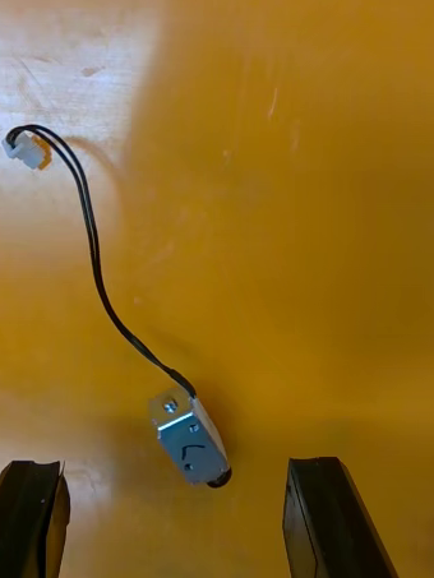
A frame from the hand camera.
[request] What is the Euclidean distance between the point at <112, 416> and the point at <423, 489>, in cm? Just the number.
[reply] 7.9
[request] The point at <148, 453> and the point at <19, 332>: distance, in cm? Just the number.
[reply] 4.5
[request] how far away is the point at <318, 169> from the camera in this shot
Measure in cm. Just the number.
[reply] 11.4
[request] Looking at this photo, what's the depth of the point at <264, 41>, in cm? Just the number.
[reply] 10.7
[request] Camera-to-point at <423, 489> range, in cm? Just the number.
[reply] 13.2
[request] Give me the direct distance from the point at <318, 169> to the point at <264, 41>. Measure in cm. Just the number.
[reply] 3.1
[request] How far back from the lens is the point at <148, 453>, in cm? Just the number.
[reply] 13.2
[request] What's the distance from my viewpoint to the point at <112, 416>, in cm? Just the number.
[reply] 13.0
